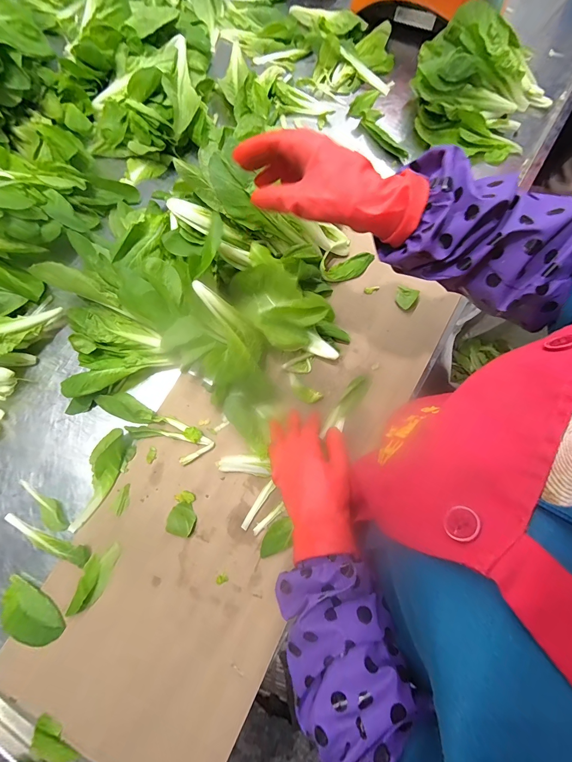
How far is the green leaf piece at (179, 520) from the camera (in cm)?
42.3
